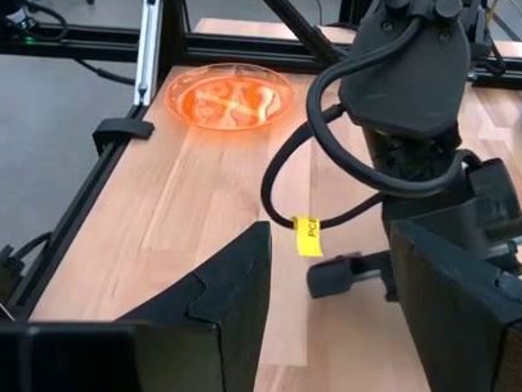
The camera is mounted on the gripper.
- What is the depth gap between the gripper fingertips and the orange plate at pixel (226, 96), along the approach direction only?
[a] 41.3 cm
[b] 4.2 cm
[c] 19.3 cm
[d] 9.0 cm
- [a]
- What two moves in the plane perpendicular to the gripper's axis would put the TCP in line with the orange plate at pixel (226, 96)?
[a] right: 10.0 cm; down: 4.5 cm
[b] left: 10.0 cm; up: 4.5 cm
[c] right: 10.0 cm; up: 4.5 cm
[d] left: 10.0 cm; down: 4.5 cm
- [d]
